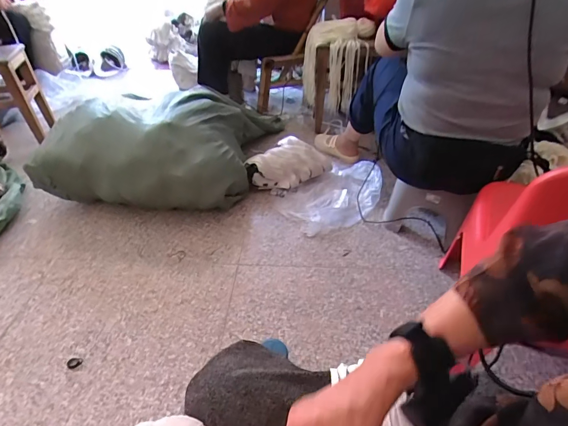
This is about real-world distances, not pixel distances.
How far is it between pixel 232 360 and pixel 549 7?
864 mm

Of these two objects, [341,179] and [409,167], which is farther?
[341,179]

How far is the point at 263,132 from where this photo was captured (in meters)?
1.69

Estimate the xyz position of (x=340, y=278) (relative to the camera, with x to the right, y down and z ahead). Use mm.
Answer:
(171, 197, 1099)

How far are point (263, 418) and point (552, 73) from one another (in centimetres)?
94.0

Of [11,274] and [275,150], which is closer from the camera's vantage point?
[11,274]

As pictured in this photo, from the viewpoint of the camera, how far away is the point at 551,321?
0.32 metres

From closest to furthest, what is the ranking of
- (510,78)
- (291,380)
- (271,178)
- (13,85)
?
(291,380) → (510,78) → (271,178) → (13,85)

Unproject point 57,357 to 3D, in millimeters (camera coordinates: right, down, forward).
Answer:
(-565, 362, 914)

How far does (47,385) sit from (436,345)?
0.93m

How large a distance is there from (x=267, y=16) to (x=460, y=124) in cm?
134.5

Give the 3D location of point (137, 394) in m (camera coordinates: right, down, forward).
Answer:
(-0.339, 0.418, 0.844)

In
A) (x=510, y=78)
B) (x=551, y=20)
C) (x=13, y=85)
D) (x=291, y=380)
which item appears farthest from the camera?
(x=13, y=85)

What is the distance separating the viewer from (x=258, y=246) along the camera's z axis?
1.21m

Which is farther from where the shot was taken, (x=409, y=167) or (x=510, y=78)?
(x=409, y=167)

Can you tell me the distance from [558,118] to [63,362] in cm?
184.3

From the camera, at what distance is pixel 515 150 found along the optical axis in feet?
3.10

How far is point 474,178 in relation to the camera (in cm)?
101.3

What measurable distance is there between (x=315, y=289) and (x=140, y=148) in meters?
0.69

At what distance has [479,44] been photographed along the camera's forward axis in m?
0.85

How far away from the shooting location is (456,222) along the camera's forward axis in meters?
1.21

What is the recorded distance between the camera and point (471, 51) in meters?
0.86

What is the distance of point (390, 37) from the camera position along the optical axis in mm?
972
